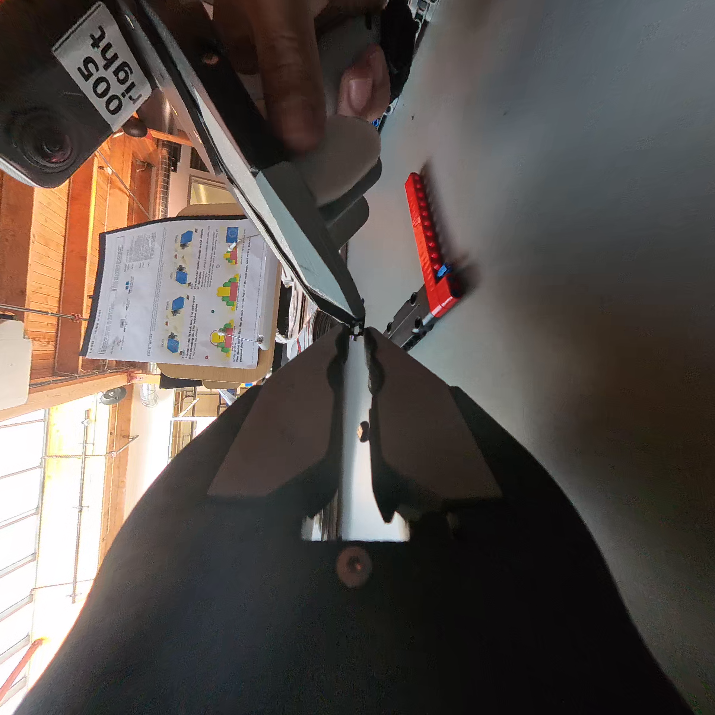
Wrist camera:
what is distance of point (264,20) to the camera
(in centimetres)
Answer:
11
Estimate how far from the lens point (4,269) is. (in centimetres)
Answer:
321
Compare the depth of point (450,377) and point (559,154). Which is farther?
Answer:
point (450,377)
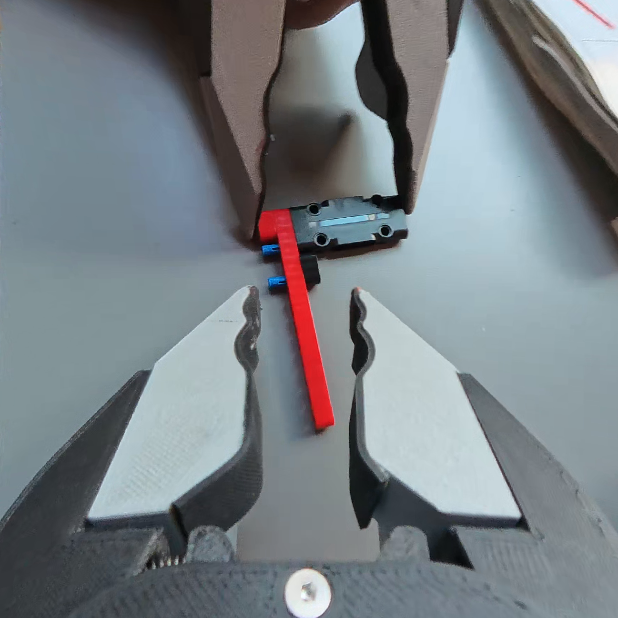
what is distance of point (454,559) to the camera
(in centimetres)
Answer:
6
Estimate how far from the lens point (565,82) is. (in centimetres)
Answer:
22
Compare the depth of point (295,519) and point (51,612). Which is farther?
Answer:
point (295,519)
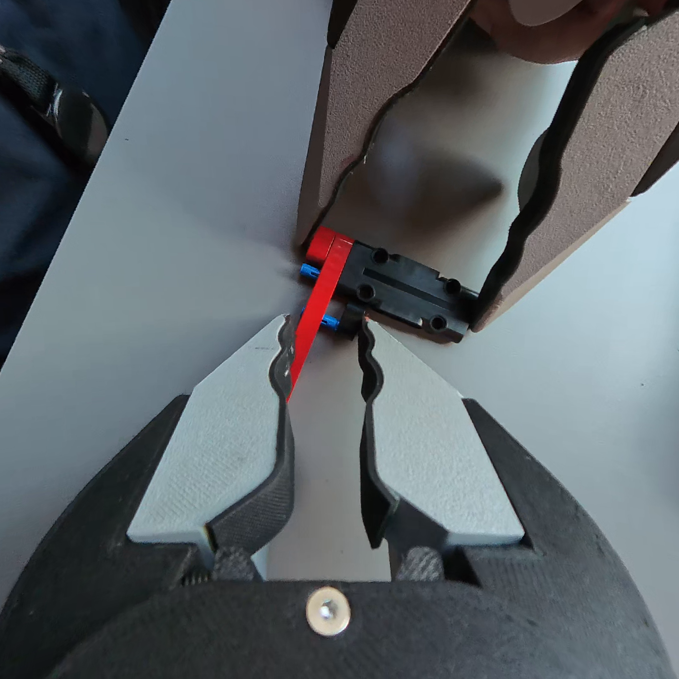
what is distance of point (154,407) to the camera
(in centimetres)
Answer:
14
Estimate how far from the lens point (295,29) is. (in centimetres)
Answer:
17
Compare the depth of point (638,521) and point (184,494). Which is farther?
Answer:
point (638,521)
